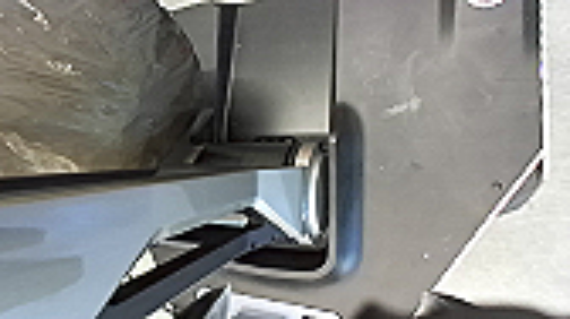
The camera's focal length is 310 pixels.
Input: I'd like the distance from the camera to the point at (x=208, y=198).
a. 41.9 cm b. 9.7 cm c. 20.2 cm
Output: c
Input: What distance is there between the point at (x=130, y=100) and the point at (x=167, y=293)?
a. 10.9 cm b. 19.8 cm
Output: b
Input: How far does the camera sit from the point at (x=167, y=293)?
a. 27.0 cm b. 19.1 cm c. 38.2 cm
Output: b
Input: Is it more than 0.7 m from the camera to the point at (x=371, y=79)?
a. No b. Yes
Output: a
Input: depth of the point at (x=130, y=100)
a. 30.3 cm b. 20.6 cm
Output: a
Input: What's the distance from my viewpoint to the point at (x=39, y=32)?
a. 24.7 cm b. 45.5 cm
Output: a
